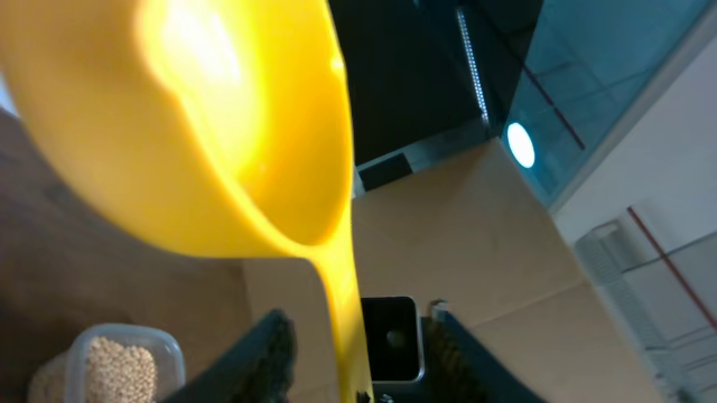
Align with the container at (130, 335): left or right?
Going by the photo, left.
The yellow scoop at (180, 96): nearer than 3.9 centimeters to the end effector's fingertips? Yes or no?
no
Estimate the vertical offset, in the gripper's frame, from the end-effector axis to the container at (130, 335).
It's 25 centimeters down.
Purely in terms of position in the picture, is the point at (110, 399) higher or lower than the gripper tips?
The point at (110, 399) is lower in the picture.
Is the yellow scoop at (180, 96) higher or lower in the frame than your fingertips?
The yellow scoop at (180, 96) is higher in the frame.
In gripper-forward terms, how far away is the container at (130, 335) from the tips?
I'd say 23 centimeters.
